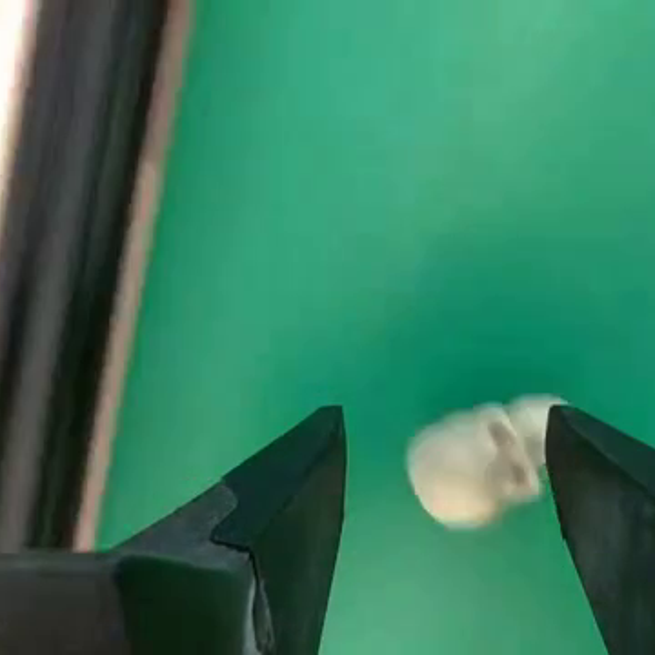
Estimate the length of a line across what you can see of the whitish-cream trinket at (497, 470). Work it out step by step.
Real span ≈ 2.1 cm
Edge pixels: (476, 407), (510, 508)
Apparent span = sqrt((510 - 476)^2 + (508 - 407)^2) = 107 px
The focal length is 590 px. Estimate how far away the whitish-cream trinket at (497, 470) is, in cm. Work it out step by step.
Distance from the camera = focal length * real span / apparent span = 590 * 2.1 / 107 = 11.6 cm
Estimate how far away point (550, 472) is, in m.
0.104
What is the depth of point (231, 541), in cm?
6.0
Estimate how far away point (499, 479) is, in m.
0.112
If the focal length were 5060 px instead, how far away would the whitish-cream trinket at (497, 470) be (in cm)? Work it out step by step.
Distance from the camera = focal length * real span / apparent span = 5060 * 2.1 / 107 = 99.3 cm
